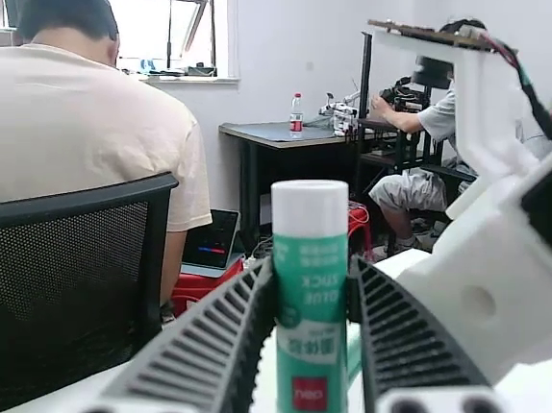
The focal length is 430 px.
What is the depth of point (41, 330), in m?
0.54
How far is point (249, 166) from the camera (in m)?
2.22
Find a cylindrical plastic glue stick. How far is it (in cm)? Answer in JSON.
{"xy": [310, 308], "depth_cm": 11.2}
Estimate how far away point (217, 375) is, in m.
0.08
